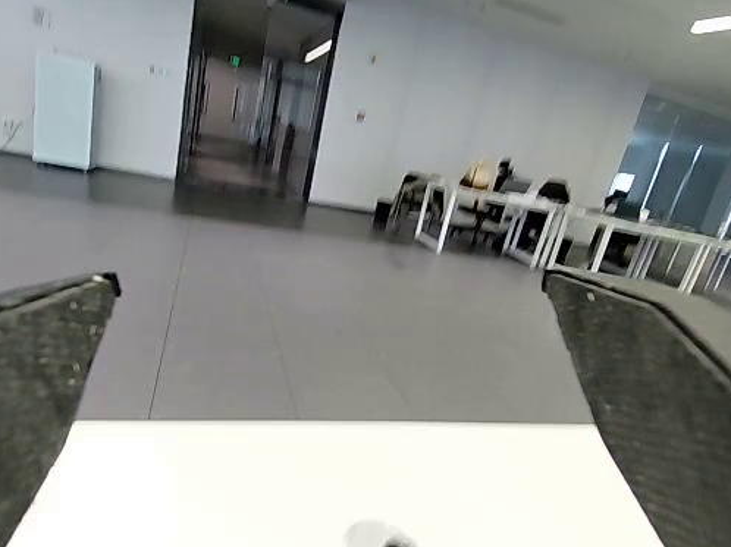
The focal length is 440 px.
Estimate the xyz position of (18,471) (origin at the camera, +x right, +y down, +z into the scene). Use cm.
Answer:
(-5.3, 3.0, 6.7)

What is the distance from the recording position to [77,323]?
83mm

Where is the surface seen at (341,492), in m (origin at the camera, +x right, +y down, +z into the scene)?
(-0.019, 0.172, 0.352)

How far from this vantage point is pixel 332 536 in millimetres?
316

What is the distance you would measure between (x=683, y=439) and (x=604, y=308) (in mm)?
24

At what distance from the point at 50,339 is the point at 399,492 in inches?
13.55

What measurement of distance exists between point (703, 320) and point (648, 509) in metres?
0.030

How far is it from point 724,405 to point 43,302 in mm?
100

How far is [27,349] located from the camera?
0.069 meters

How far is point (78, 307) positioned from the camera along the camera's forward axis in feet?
0.273

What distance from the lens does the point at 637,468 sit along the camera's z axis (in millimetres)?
71

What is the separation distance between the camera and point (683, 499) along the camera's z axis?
0.061m

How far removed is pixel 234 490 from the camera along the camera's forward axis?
0.333 meters

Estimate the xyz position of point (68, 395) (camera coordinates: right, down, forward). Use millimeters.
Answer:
(-54, 22, 81)

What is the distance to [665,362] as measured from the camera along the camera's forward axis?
0.212ft

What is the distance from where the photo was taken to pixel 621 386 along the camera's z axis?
7.4 centimetres
